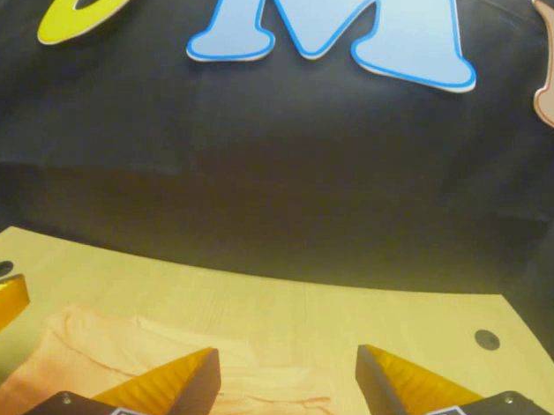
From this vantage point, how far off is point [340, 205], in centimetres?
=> 37.3 centimetres
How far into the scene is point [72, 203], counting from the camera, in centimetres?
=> 40.2 centimetres
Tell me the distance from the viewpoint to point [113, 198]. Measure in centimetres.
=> 39.2 centimetres
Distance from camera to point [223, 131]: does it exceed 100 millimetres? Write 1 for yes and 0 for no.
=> 1
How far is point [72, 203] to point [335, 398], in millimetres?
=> 521 millimetres
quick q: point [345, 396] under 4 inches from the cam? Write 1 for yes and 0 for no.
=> 0
